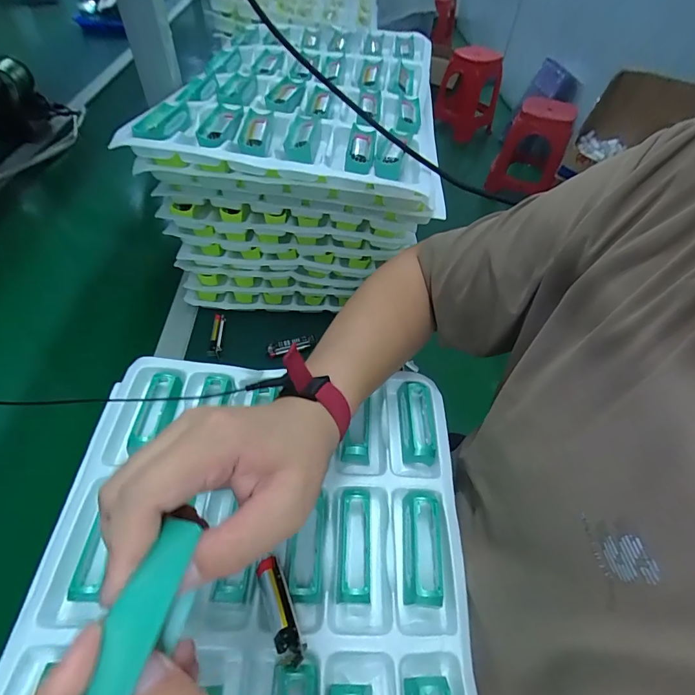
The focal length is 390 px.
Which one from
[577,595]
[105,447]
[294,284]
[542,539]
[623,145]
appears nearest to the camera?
[577,595]

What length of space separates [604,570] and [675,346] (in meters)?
0.117

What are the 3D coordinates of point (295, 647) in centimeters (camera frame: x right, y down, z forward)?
(-3.4, 19.3, 25.4)

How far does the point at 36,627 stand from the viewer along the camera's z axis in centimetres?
26.4

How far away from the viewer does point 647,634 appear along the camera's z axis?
0.568ft

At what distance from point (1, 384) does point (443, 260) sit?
0.887m

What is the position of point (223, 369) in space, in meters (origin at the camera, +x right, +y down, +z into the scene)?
(-0.129, 0.023, 0.407)

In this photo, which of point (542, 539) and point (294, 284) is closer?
point (542, 539)

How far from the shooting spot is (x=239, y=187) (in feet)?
1.394

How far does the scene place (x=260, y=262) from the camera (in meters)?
0.523

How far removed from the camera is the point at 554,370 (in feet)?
0.832

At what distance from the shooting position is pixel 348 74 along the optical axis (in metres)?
0.565

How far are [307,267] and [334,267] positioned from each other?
0.124 ft

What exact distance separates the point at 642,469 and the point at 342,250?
40.0 cm

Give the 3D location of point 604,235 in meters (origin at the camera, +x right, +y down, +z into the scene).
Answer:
(0.152, -0.067, 0.234)

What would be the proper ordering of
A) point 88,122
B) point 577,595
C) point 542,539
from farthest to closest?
point 88,122 > point 542,539 > point 577,595

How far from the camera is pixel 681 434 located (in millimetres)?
174

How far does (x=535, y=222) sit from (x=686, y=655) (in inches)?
9.73

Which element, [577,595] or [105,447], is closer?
[577,595]

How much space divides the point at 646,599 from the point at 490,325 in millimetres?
204

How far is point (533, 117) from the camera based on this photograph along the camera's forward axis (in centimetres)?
230.0

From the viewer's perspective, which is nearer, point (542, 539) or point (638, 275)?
point (638, 275)

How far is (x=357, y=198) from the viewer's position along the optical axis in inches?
16.41
